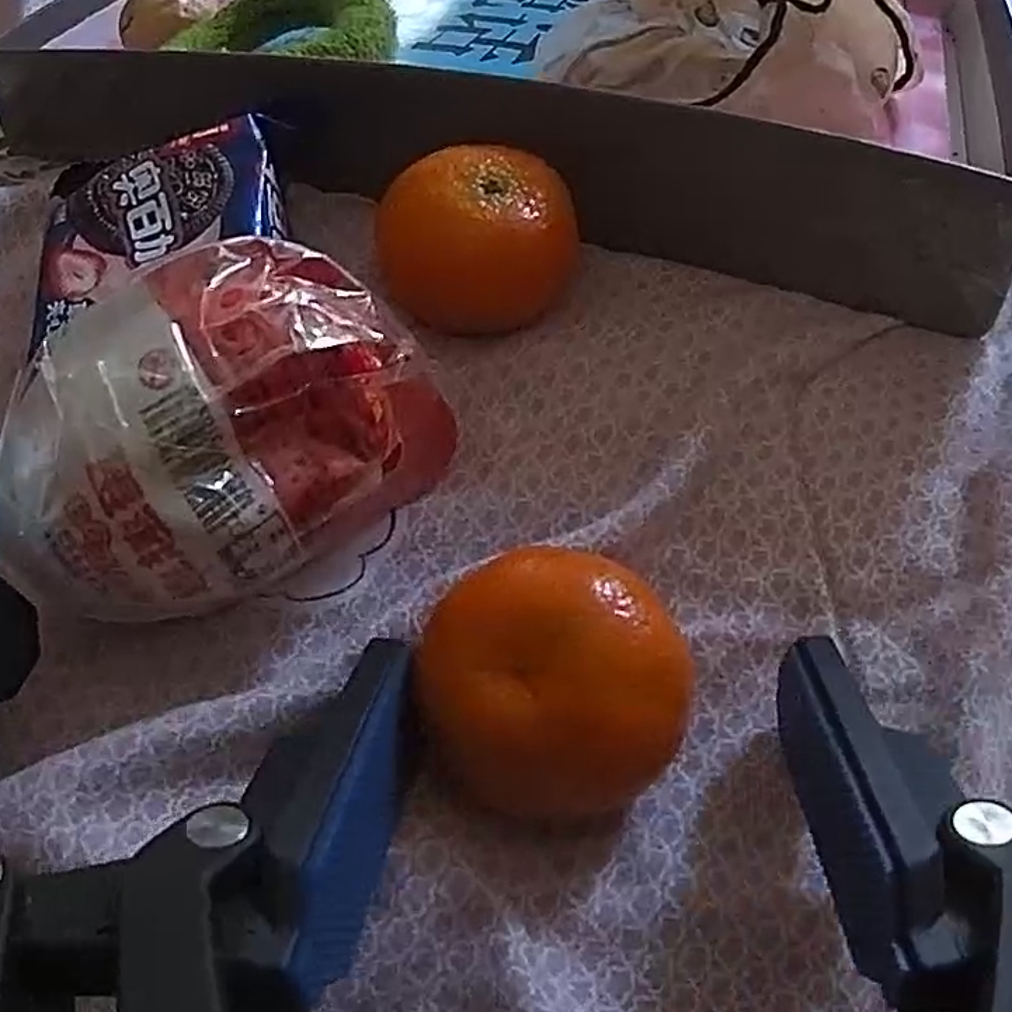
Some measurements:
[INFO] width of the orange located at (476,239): 1.6 in
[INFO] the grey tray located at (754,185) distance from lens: 6.5 in
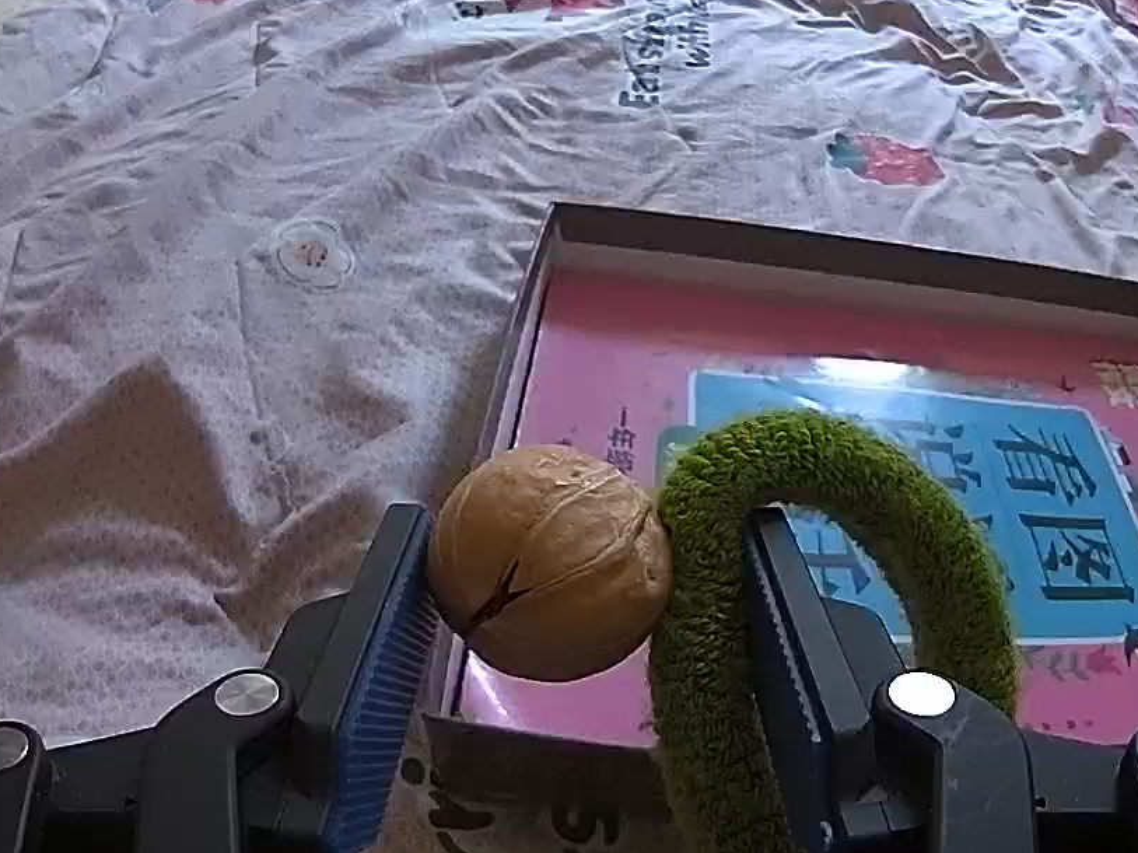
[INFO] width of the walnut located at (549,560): 1.2 in
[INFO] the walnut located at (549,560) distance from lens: 4.1 in
